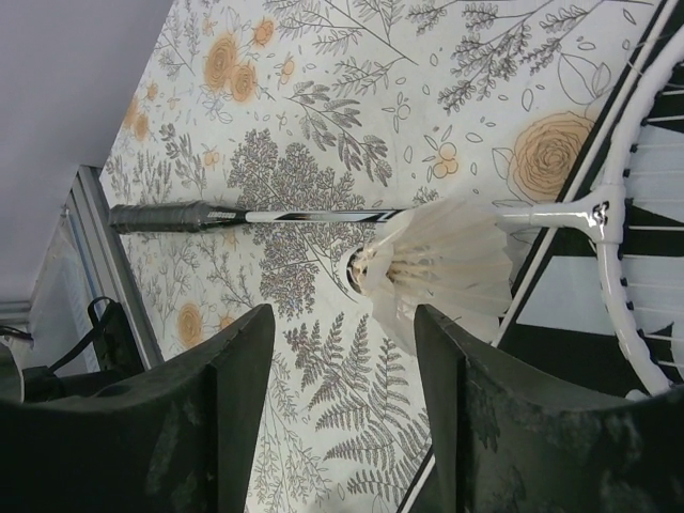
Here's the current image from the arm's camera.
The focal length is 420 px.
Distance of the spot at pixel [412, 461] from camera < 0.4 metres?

Yep.

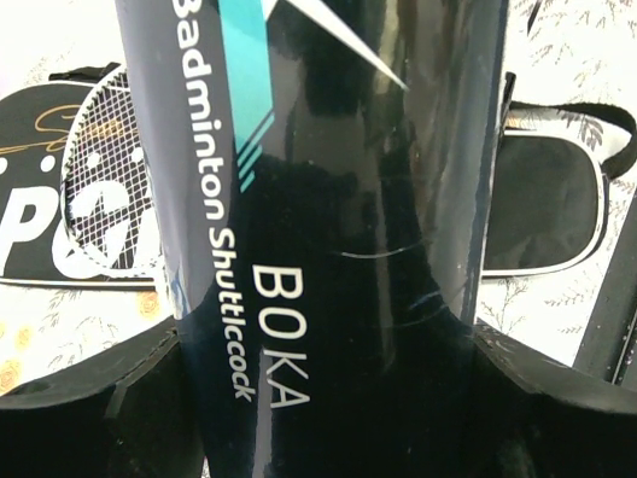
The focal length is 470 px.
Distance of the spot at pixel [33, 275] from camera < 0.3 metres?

Nope.

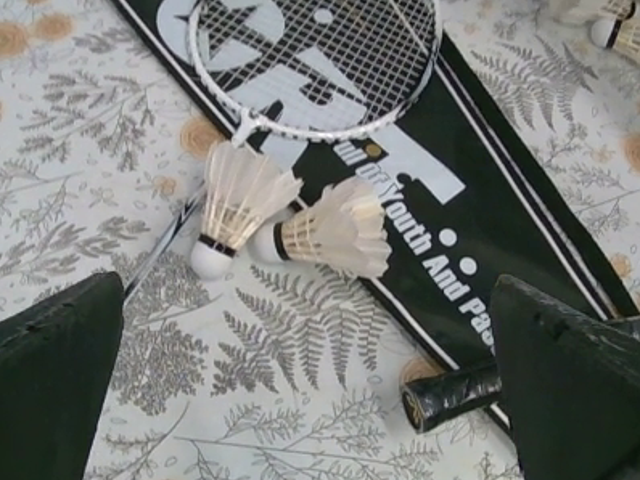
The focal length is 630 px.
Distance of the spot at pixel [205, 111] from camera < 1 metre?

Yep.

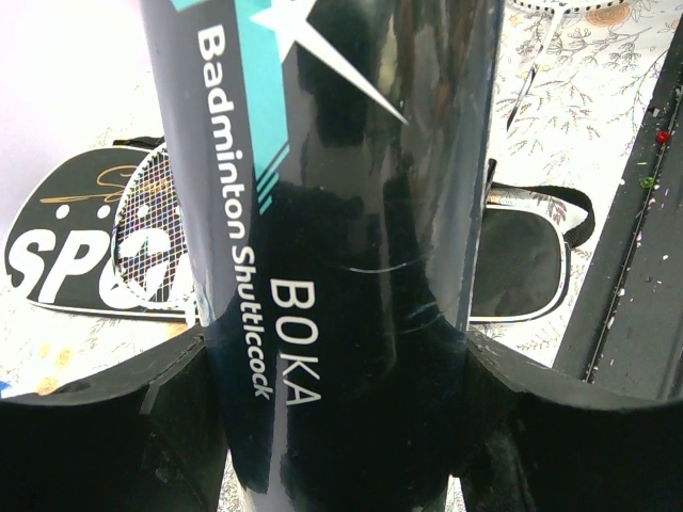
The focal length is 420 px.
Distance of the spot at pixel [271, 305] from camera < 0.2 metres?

Yep.

